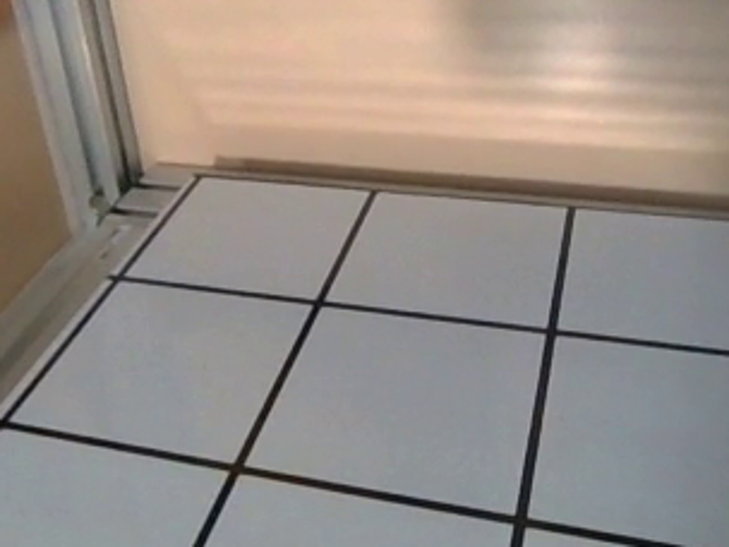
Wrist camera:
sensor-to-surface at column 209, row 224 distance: 47cm
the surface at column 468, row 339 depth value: 39cm
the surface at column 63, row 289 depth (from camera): 45cm
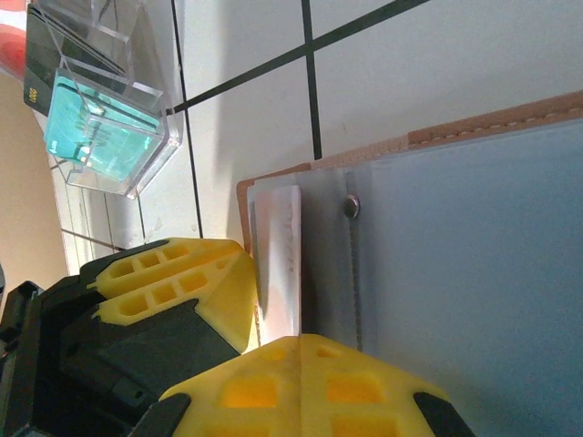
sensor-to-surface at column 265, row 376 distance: 7cm
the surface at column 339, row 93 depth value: 12cm
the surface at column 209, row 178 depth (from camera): 19cm
